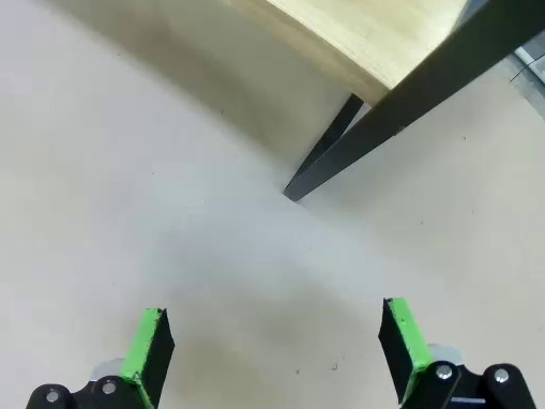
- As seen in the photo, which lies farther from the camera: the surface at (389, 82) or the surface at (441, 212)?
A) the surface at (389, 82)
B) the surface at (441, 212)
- B) the surface at (441, 212)
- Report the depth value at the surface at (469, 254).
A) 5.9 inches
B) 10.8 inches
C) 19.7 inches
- B) 10.8 inches
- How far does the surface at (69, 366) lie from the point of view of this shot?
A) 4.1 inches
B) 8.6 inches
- B) 8.6 inches
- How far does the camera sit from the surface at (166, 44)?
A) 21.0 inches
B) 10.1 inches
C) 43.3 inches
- B) 10.1 inches
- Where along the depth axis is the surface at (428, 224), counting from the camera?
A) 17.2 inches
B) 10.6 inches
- B) 10.6 inches
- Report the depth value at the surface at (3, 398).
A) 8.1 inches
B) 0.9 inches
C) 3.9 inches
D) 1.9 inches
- A) 8.1 inches
